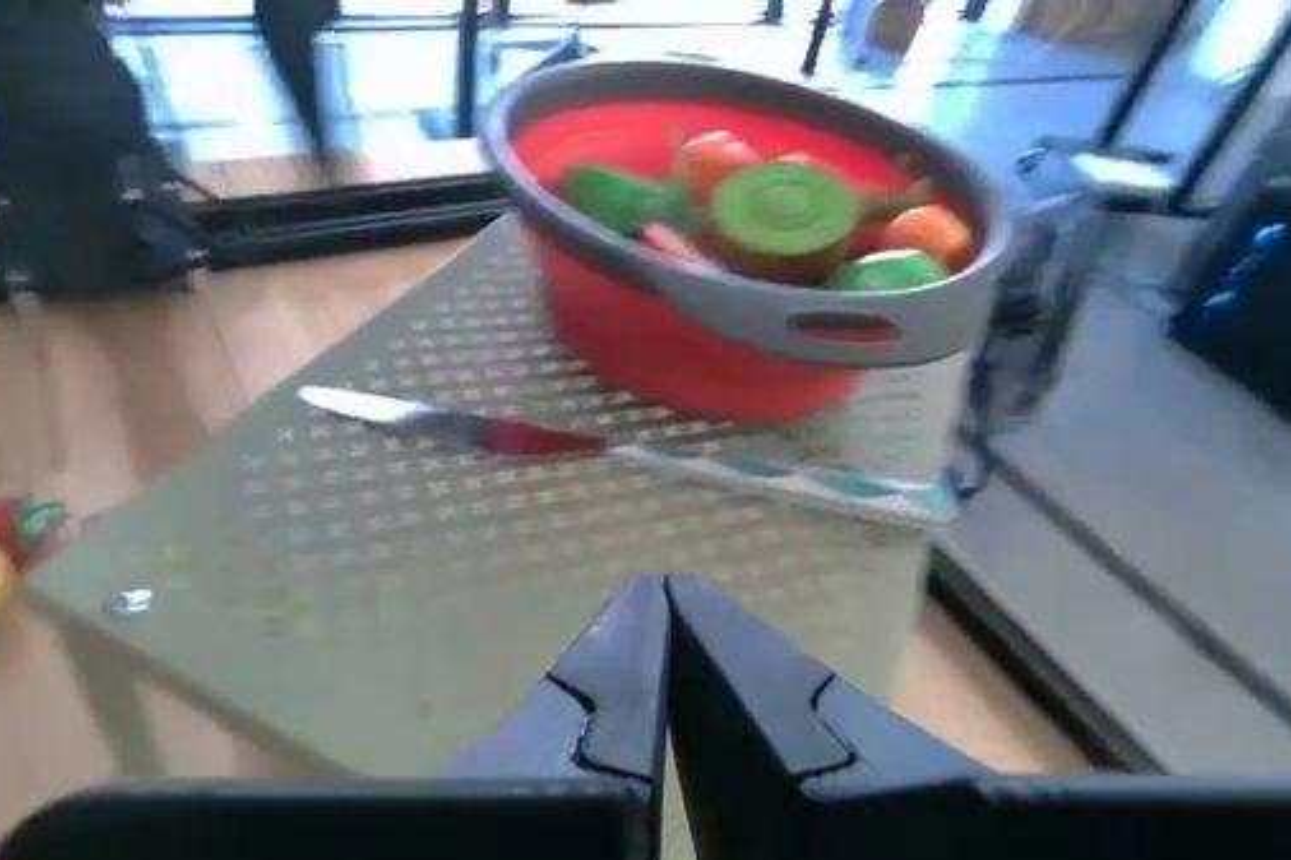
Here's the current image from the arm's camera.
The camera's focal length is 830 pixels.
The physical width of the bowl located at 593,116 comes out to 6.0 inches.
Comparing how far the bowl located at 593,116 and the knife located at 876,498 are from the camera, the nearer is the knife.
